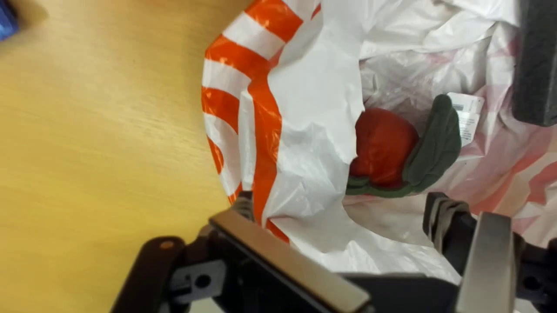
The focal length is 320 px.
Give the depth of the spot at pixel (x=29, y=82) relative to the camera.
Roughly 31.7cm.
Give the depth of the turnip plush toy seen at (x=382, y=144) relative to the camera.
Roughly 27.6cm.
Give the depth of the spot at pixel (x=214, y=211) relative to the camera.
Roughly 40.5cm.
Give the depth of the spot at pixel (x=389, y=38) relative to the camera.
Roughly 25.4cm.
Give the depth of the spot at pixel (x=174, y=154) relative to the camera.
Roughly 35.7cm.
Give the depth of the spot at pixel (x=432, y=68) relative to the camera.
Roughly 27.6cm.
